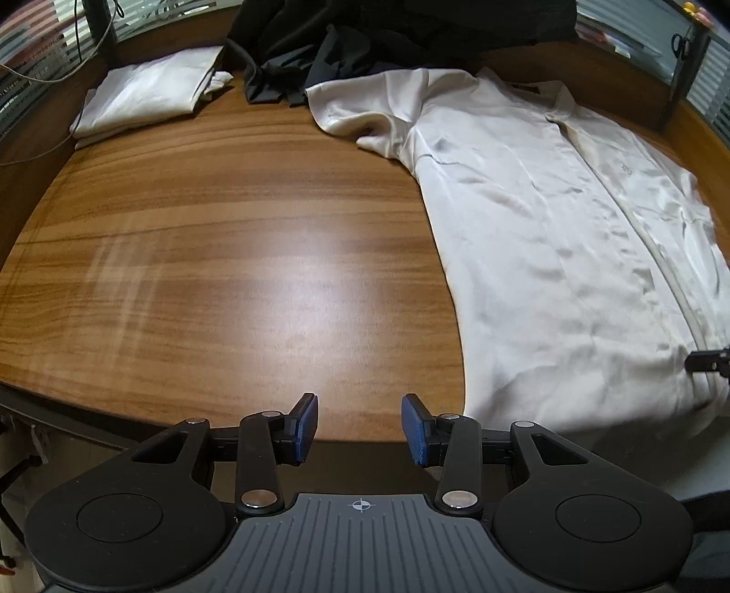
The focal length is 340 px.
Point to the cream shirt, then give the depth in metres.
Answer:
[561, 255], 0.291 metres

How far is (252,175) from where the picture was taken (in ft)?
1.07

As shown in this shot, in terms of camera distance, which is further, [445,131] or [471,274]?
[445,131]

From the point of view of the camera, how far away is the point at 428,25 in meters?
0.39

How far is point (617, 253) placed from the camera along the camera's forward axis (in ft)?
0.98

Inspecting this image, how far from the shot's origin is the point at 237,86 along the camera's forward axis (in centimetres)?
43.8

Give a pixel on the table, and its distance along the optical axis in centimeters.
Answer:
[220,274], 26.8 centimeters

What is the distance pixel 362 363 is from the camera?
0.783ft

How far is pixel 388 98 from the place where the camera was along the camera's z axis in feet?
1.26

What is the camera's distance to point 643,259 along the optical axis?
0.979ft

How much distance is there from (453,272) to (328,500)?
23.3 centimetres

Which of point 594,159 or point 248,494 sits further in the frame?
point 594,159

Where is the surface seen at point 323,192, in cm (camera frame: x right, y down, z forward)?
(-4.2, -11.6, 31.5)

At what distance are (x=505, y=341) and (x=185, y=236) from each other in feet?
0.97

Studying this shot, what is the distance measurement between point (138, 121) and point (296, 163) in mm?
312

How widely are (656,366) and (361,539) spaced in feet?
1.10

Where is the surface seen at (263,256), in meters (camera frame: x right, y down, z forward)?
(-0.086, -0.048, 0.277)

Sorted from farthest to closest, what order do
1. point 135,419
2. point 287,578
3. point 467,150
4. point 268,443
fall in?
point 467,150
point 135,419
point 268,443
point 287,578

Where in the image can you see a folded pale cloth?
(145, 97)

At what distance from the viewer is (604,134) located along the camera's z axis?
42.9 centimetres
